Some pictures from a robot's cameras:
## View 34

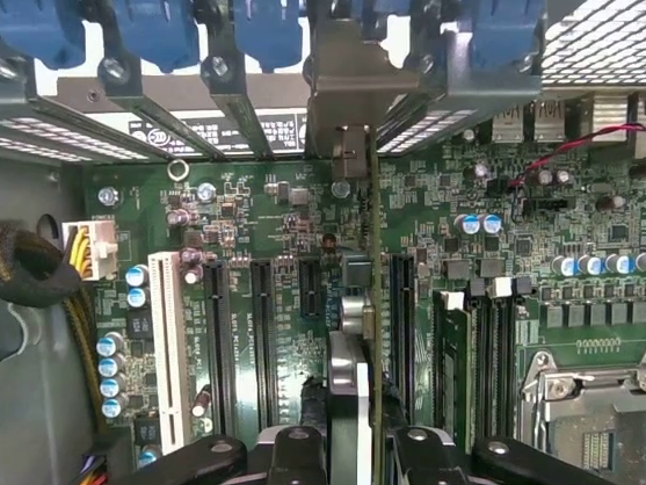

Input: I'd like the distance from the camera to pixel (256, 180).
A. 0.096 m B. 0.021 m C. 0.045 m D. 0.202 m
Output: D
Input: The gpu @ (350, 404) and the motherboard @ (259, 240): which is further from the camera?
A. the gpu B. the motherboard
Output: B
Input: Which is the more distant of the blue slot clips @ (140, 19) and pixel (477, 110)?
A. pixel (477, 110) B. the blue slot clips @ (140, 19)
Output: A
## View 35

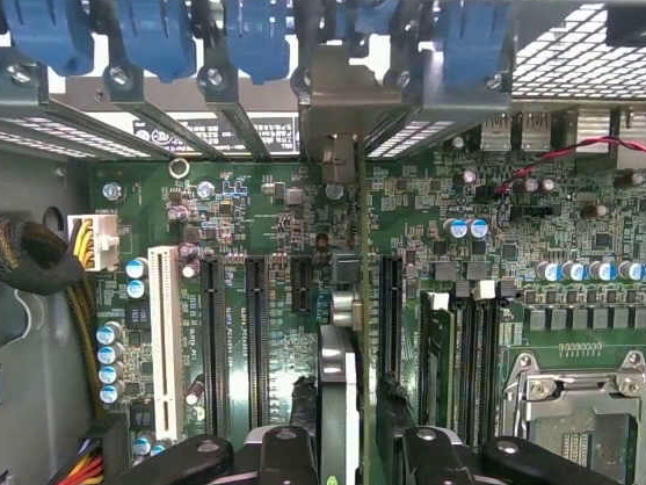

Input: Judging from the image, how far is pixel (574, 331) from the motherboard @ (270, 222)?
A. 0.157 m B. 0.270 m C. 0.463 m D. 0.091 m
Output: A
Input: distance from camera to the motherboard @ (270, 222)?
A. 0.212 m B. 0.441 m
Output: A
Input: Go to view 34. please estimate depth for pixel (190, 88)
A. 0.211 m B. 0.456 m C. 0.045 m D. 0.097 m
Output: D
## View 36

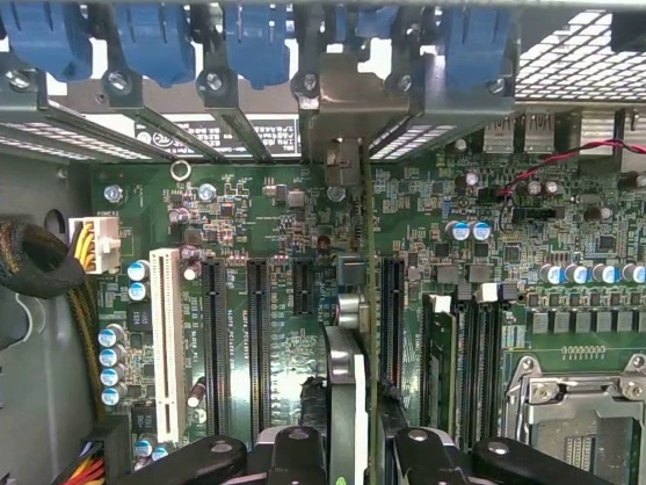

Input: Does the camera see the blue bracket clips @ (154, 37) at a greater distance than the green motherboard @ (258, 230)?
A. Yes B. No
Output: B
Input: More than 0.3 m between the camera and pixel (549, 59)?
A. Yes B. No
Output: B
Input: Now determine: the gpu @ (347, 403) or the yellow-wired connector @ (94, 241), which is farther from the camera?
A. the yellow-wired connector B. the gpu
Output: A
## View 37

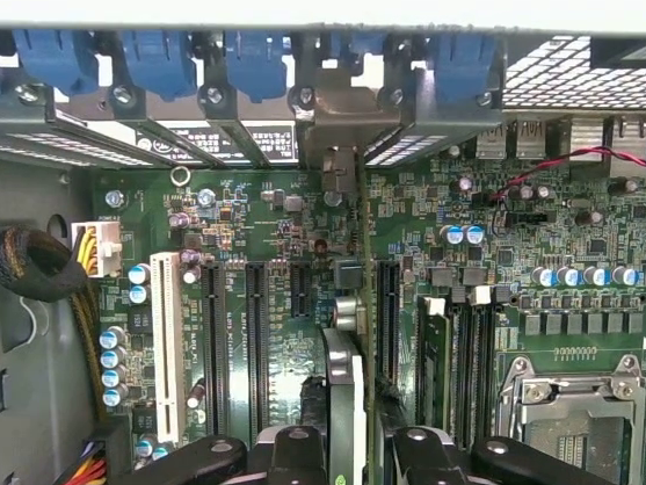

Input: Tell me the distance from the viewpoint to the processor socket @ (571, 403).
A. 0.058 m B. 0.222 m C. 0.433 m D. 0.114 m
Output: B
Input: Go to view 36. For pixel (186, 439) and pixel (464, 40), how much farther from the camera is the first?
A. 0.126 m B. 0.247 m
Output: A
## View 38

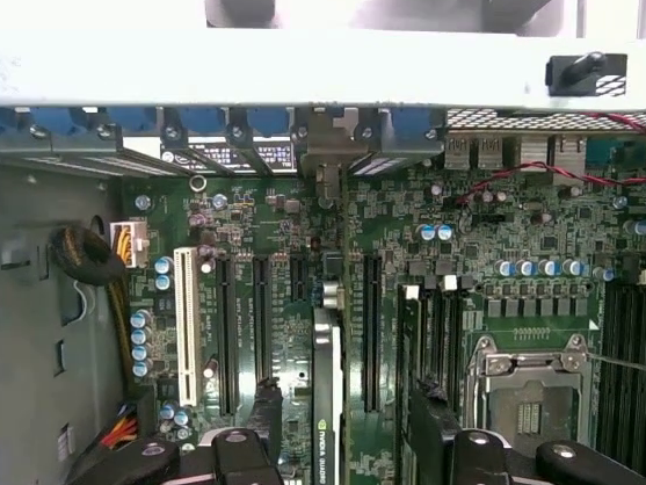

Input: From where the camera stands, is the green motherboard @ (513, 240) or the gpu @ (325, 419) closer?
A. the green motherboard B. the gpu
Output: B
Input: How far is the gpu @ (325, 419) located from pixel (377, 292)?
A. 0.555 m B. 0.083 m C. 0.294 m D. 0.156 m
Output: B
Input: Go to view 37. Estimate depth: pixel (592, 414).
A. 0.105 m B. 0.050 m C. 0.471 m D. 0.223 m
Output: D
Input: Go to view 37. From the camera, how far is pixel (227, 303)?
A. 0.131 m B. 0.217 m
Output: B
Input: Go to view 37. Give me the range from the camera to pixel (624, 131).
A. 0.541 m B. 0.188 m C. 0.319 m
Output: B
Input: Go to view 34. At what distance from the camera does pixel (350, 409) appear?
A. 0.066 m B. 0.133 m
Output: B
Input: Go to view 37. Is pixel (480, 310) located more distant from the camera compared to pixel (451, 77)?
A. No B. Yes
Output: B
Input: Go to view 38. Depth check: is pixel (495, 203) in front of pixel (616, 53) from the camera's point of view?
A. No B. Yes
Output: A
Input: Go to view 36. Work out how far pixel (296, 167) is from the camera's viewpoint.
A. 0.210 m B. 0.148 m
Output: A
